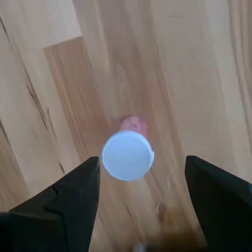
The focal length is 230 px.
1. Give the depth of the upright pink bottle @ <128, 155> relative to the camera.
Roughly 11.7cm.
2. Report the point-to-point distance between the upright pink bottle @ <128, 155> and point <27, 131>.
Roughly 11.1cm.
3. If I drew a straight line from point <239, 69> to point <56, 158>, how long would it be?
Roughly 15.9cm.
4. Of point <239, 69> and point <29, 120>, which lies nearer to the camera?
Point <239, 69>.
5. Give me the depth of point <27, 131>.
Roughly 18.9cm.
6. Is point <183, 76> farther from the camera than point <56, 158>?
No.
7. Need depth of point <79, 108> from the camera.
Roughly 18.0cm.
